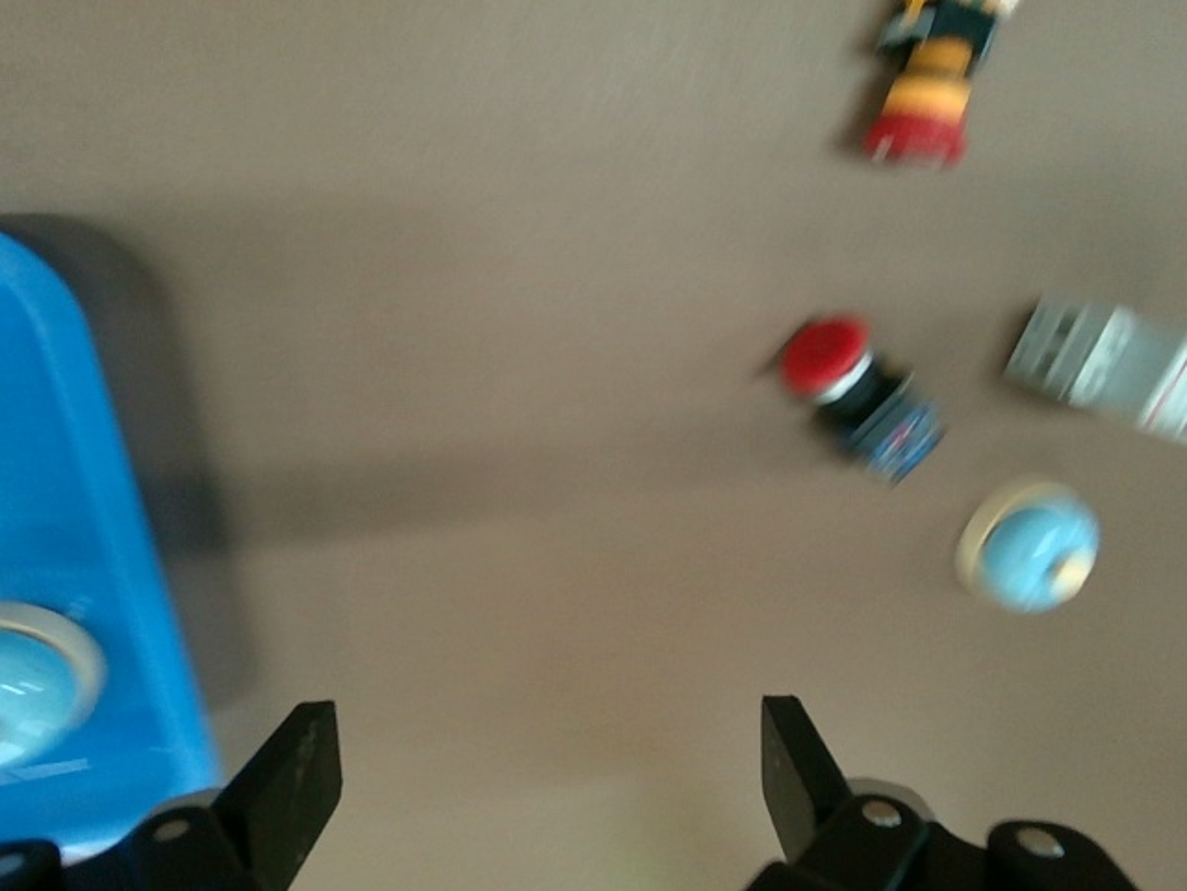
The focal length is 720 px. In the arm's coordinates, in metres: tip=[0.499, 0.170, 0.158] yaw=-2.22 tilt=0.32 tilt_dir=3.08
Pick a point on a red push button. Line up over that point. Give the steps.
Red push button: pixel (859, 387)
Going straight down, the gripper lands at: (499, 449)
Offset right in the picture ≈ 0.154 m
Offset up in the picture ≈ 0.025 m
Picture right, in the arm's axes = (cos(yaw), sin(yaw)) = (cos(-2.22), sin(-2.22)) = (-0.605, -0.797)
Picture up, in the arm's axes = (-sin(yaw), cos(yaw)) = (0.797, -0.605)
Move = offset right · picture right + offset up · picture up = 0.154 · (-0.605, -0.797) + 0.025 · (0.797, -0.605) = (-0.073, -0.138) m
Goal = tip + move = (0.499, 0.170) + (-0.073, -0.138) = (0.426, 0.032) m
Length of the move = √((-0.073)² + (-0.138)²) = 0.156 m
Lined up already (within 0.02 m)? 0.156 ≥ 0.02, so no
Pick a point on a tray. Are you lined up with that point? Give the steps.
Tray: pixel (82, 539)
Going straight down, the gripper lands at: (499, 449)
Offset right in the picture ≈ -0.166 m
Offset up in the picture ≈ -0.019 m
Picture right, in the arm's axes = (cos(yaw), sin(yaw)) = (cos(-2.22), sin(-2.22)) = (-0.605, -0.797)
Picture up, in the arm's axes = (-sin(yaw), cos(yaw)) = (0.797, -0.605)
Move = offset right · picture right + offset up · picture up = -0.166 · (-0.605, -0.797) + (-0.019) · (0.797, -0.605) = (0.085, 0.144) m
Goal = tip + move = (0.499, 0.170) + (0.085, 0.144) = (0.584, 0.314) m
Length of the move = √(0.085² + 0.144²) = 0.167 m
Lined up (within 0.02 m)? 0.167 ≥ 0.02, so no
